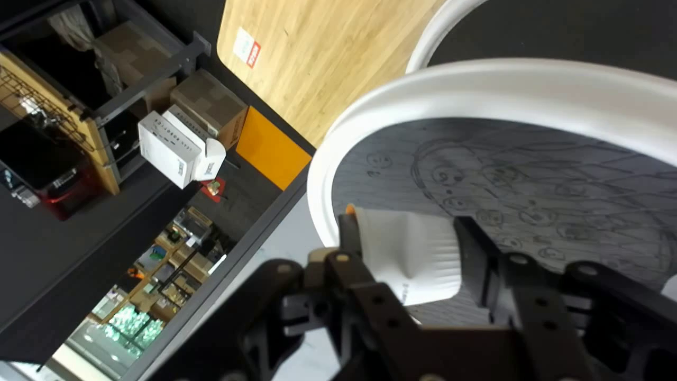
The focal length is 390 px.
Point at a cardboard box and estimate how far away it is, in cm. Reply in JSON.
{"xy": [210, 103], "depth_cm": 206.6}
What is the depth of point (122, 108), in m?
1.696
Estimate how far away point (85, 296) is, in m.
2.427
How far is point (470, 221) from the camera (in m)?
0.157
